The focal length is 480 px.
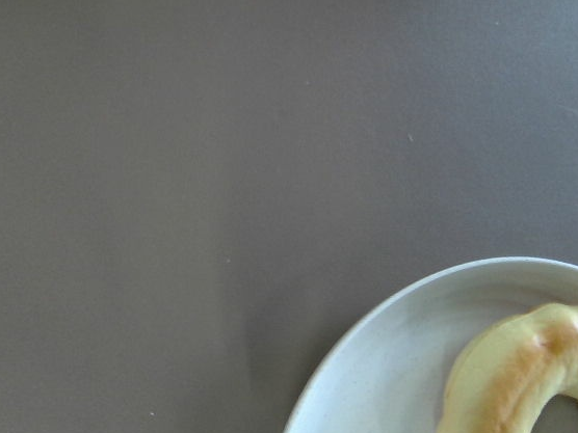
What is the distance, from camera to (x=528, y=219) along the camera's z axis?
0.741 ft

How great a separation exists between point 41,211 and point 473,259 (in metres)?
0.182

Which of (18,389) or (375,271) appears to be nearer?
(18,389)

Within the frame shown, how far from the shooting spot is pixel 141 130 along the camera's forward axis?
19.3 cm

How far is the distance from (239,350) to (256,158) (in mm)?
79

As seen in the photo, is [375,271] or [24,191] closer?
[24,191]

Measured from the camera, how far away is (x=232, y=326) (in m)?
0.194

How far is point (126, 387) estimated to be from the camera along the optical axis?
18.4 centimetres

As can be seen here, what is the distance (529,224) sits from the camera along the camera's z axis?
226mm

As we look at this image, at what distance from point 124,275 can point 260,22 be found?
0.120 meters

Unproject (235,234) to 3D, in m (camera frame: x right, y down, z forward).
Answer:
(-0.022, 0.007, 0.197)

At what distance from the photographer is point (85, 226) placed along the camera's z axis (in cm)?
18.5

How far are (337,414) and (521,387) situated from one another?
0.228 ft

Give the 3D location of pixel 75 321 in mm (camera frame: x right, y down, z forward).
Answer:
(-81, 40, 182)

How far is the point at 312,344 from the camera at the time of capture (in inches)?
7.92

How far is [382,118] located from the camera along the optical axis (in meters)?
0.215

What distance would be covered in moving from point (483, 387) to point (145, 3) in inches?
7.96

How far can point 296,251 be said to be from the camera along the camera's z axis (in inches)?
7.96

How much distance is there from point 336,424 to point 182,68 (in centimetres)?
15.7

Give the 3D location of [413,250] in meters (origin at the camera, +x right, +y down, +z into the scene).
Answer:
(0.054, 0.015, 0.213)
